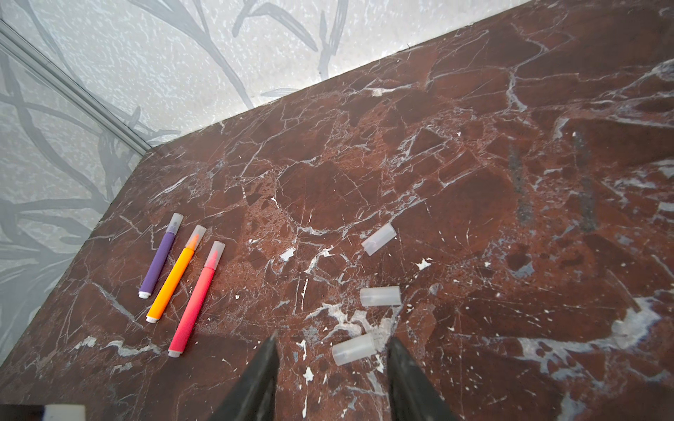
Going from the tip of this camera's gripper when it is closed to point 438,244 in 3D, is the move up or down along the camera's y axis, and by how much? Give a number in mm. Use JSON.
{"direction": "up", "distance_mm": 21}

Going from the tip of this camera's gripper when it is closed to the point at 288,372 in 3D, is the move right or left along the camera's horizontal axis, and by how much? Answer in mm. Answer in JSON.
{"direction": "left", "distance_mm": 39}

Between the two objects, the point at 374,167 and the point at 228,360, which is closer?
the point at 228,360

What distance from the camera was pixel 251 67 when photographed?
52.6 cm

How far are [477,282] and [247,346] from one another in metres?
0.233

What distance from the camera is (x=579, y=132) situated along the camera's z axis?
235mm

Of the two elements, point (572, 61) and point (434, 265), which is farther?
point (572, 61)

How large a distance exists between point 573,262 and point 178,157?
70.1cm

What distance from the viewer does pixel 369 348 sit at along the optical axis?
19.9 centimetres

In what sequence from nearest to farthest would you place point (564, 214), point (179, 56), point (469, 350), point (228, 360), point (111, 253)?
point (469, 350) → point (564, 214) → point (228, 360) → point (111, 253) → point (179, 56)

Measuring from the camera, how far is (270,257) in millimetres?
303

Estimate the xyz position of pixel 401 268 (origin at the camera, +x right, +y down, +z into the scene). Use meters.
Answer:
(0.071, 0.052, 0.234)

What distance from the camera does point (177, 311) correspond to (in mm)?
315

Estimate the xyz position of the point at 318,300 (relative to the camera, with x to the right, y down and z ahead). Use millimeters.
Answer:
(-11, 86, 248)

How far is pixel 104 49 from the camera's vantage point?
1.704ft

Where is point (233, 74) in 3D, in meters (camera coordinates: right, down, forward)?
(-0.218, -0.292, 0.540)

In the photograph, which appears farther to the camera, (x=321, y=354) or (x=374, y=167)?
(x=374, y=167)

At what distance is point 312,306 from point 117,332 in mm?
308

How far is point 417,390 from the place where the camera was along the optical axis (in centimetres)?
6.6

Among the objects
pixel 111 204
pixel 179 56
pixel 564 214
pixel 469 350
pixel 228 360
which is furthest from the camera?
pixel 111 204

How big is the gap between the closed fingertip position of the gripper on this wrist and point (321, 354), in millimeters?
145

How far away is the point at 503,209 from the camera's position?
22.5 cm

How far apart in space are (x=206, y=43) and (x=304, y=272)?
507 mm

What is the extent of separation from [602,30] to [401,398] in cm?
46.1

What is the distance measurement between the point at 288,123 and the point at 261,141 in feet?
0.205

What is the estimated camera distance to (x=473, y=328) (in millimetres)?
187

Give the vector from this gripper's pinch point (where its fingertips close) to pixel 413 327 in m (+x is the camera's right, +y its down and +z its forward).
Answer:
(0.072, 0.042, 0.108)
